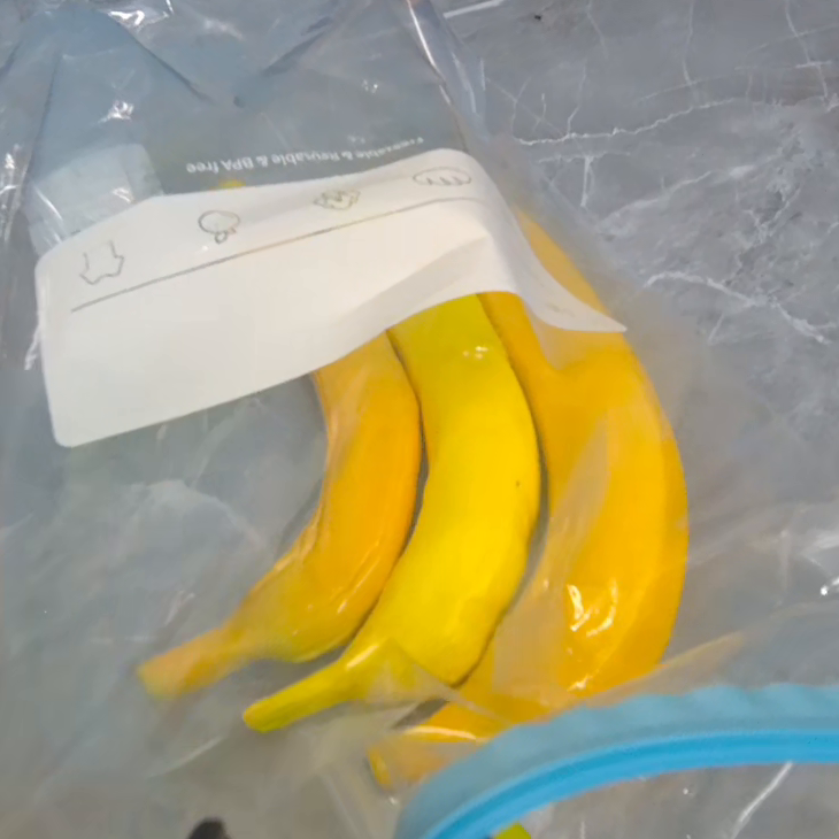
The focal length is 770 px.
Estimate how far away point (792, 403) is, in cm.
25.3
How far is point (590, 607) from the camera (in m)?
0.196
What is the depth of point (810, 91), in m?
0.334
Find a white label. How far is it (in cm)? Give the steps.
Position in the image: (216, 293)
Endpoints: (295, 181), (333, 360)
Size in the image = √((333 − 295)² + (360 − 181)²) = 183 px
True size ≈ 4.9 cm
Depth = focal length × true size / size in the image = 770 × 4.9 / 183 = 20.6 cm
